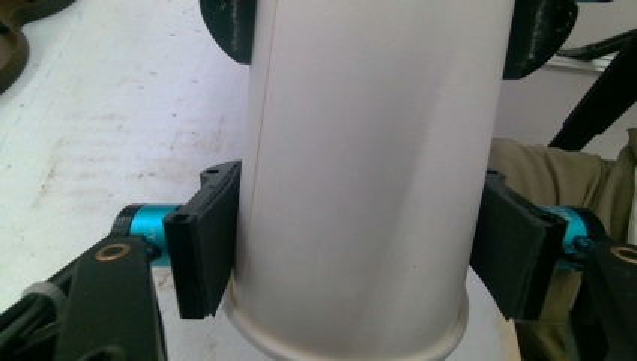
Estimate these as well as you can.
Which one is farther, camera-wise: the cup at pixel (x=353, y=187) or pixel (x=564, y=166)? Answer in a sentence.

Comparing pixel (x=564, y=166) and the cup at pixel (x=353, y=187), the more distant object is pixel (x=564, y=166).

Depth reading at pixel (x=400, y=218) in centimetres? Tell me briefly.

Pixel (x=400, y=218) appears at a camera distance of 7.1 centimetres.

Tell me the distance from the camera to pixel (x=454, y=139). Give it in centimetres. Tell me briefly.

The picture puts pixel (x=454, y=139) at a depth of 6.9 centimetres.

How much distance lies between pixel (x=454, y=139) and the cup at pixel (x=353, y=187), point to point in centimetres? Answer in a sentence.

A string stretched from pixel (x=454, y=139) to the cup at pixel (x=353, y=187) would measure 2.4 centimetres.

Given pixel (x=44, y=41) and pixel (x=455, y=59), return the one farther from the camera. Answer in a sentence.

Of pixel (x=44, y=41) and pixel (x=455, y=59), the more remote from the camera is pixel (x=44, y=41).

How far away from the viewer does pixel (x=193, y=63) sit in centimetres? Tell me briefly.

The camera sees pixel (x=193, y=63) at a depth of 24.4 centimetres.

